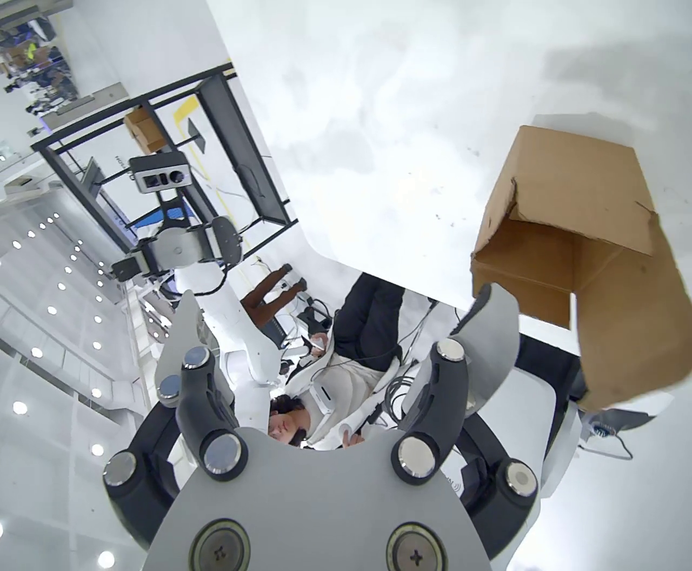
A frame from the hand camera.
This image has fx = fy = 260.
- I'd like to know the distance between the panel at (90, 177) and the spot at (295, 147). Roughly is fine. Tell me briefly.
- Somewhere around 232 cm.
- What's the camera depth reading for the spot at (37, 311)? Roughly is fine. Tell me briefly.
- 355 cm from the camera.
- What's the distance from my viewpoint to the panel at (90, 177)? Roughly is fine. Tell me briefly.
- Around 190 cm.
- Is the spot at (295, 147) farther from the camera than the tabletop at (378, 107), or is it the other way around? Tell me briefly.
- Looks like the spot at (295, 147).
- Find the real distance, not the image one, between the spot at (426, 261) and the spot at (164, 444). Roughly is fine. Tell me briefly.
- Estimated: 39 cm.
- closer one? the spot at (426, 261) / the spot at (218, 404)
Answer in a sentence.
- It's the spot at (218, 404).
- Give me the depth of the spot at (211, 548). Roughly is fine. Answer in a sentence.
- The spot at (211, 548) sits about 4 cm away.
